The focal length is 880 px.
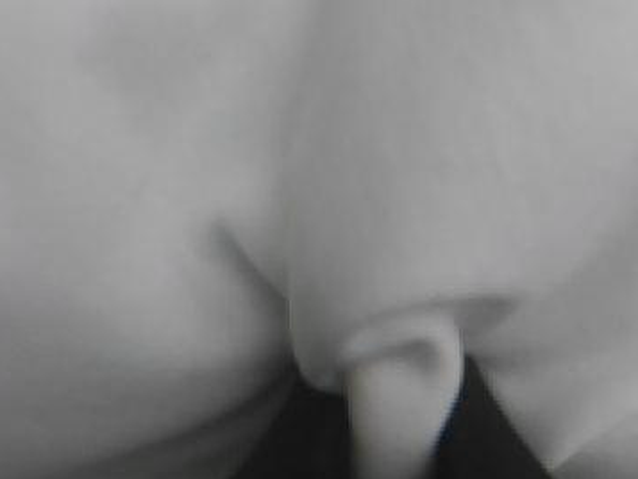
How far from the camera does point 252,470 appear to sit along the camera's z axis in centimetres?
9.0

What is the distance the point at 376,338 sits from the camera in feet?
0.323

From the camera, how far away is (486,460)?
9.0 centimetres

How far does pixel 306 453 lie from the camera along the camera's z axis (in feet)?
0.304

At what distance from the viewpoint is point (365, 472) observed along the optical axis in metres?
0.100

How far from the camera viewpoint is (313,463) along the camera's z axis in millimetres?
90

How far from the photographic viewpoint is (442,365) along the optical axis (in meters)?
0.099
